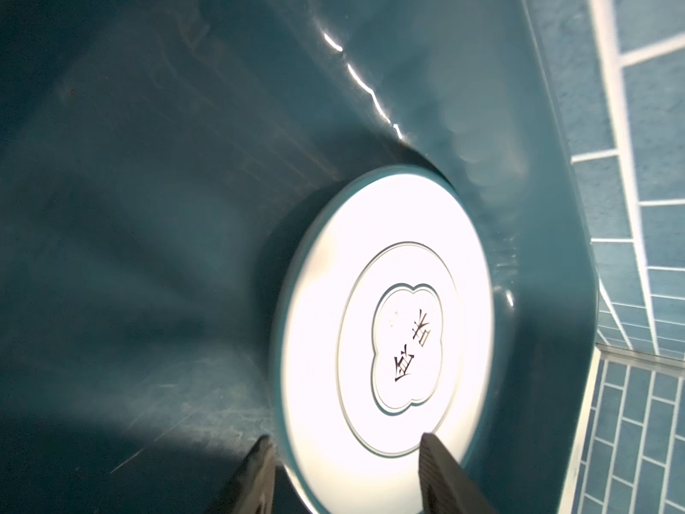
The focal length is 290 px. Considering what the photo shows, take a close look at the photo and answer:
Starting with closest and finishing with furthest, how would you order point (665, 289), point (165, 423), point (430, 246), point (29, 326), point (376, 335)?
point (29, 326) → point (165, 423) → point (376, 335) → point (430, 246) → point (665, 289)

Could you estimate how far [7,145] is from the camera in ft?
0.25

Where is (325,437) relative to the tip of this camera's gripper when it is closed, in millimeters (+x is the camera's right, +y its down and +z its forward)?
(-8, 17, 34)

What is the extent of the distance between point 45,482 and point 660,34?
261 mm

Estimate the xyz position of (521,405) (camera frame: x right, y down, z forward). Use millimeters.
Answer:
(158, 123, 243)

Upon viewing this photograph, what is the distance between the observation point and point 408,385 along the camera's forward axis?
170 mm

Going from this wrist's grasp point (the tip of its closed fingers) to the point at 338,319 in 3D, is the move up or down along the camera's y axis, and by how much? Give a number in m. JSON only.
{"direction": "up", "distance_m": 0.030}

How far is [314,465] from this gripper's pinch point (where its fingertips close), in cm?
3.9

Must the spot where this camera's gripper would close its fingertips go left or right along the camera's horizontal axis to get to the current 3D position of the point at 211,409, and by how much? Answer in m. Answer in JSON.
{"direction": "left", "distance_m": 0.052}

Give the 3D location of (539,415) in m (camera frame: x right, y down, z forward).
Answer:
(0.168, 0.126, 0.232)

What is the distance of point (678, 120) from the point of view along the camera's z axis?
0.484ft

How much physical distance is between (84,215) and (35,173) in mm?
13

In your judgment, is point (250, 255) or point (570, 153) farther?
point (570, 153)

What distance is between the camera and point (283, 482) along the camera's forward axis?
13.3cm

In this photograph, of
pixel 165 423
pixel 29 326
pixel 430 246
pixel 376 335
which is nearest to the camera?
pixel 29 326

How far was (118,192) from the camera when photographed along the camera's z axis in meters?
0.09

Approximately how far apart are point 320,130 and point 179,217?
0.07m

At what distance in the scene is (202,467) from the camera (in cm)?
10.9

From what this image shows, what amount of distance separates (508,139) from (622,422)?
2.913 feet

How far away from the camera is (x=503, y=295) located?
25.2 centimetres

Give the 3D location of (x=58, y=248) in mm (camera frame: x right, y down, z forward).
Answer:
(-80, -2, 83)

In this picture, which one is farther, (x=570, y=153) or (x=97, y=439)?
(x=570, y=153)

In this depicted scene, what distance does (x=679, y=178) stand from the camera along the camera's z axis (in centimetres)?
17.9

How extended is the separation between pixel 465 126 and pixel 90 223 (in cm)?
15.8

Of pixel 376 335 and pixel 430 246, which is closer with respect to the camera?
pixel 376 335

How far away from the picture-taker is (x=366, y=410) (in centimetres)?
14.4

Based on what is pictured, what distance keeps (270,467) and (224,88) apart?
11.9 cm
